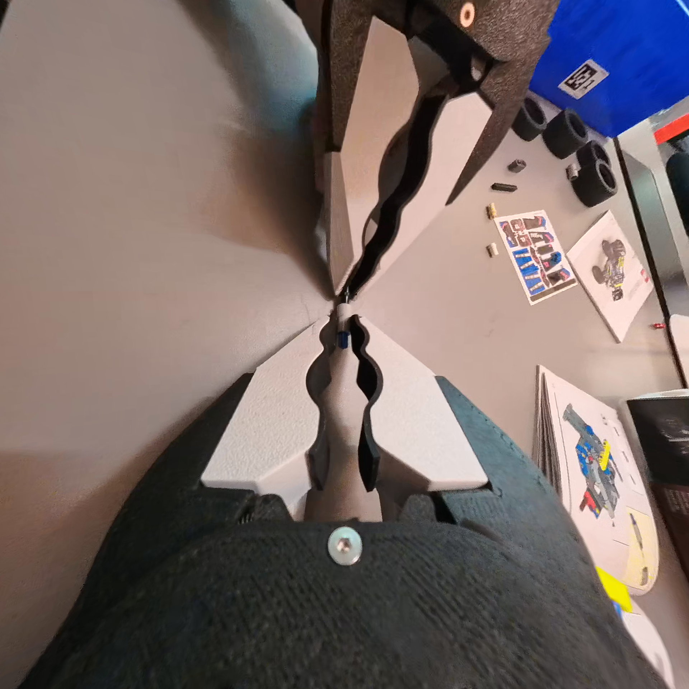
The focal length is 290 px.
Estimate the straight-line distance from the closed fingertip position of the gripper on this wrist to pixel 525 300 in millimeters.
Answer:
172

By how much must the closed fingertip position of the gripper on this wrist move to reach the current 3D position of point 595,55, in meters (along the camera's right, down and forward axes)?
(0.258, -0.283, 0.145)

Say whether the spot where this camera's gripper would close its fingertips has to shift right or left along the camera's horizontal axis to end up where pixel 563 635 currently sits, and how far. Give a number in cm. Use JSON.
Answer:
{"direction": "right", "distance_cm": 3.1}

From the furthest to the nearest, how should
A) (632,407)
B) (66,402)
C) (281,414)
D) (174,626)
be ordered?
(632,407), (66,402), (281,414), (174,626)

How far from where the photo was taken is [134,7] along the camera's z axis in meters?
0.147

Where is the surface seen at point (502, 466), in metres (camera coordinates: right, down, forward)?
(0.037, 0.028, 0.067)

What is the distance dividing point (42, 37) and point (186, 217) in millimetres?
94

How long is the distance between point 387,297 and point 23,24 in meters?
0.203

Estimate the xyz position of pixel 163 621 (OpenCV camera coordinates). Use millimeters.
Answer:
(-26, 40, 41)

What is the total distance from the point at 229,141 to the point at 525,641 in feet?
0.676

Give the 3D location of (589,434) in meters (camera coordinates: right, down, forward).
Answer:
(0.182, 0.067, 0.215)

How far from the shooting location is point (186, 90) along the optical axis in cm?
14.9

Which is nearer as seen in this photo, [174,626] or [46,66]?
[174,626]

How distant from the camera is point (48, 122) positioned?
0.120 metres

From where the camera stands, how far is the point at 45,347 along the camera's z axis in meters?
0.104

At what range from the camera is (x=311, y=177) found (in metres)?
0.172

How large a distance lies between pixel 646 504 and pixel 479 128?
0.924 feet

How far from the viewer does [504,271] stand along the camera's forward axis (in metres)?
0.232

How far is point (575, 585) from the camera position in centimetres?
4.9

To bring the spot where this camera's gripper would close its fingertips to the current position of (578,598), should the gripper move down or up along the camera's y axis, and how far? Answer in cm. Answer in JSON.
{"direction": "down", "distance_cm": 5.6}

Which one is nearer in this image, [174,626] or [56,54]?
[174,626]

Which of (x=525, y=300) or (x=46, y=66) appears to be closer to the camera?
(x=46, y=66)

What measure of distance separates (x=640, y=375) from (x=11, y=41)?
0.494 m

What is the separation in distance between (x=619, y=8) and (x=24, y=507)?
1.730ft

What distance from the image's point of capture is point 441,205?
14.0 centimetres

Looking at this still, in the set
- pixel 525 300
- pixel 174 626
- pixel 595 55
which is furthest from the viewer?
pixel 595 55

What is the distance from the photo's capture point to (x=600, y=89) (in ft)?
1.099
